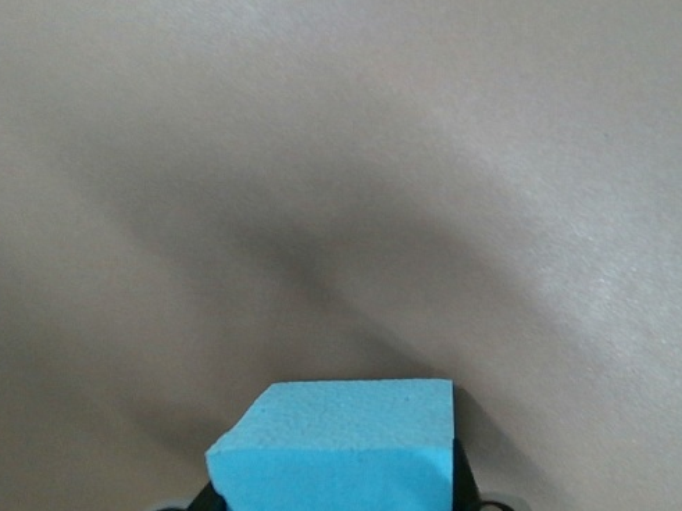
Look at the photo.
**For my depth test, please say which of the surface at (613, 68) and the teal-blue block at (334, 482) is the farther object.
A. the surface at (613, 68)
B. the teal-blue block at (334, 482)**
A.

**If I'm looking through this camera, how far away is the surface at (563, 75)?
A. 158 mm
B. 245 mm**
A.

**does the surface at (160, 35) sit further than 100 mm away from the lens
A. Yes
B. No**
A.

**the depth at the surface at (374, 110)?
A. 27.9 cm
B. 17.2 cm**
B.

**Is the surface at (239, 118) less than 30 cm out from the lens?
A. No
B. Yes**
B.

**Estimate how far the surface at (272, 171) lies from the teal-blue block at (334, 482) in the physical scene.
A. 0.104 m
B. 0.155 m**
A.

